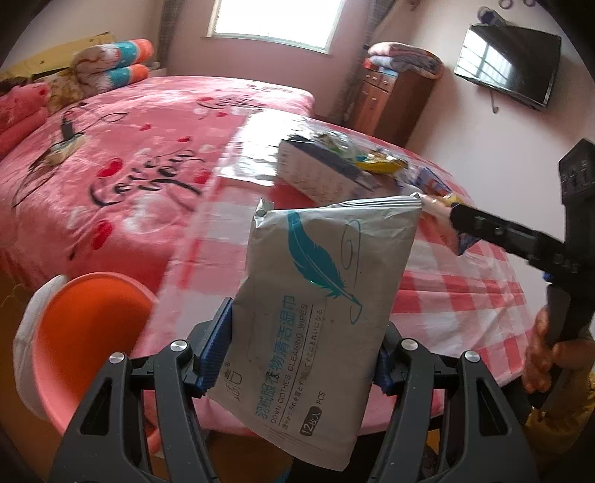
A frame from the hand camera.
[request] the depth at the point at 172,345?
[reply] approximately 7.4 cm
[request] How far back from the lens is the point at 449,198?
[reply] approximately 15.3 cm
[request] How much farther off is the point at 121,307 than the point at 405,334?
[reply] approximately 4.3 cm
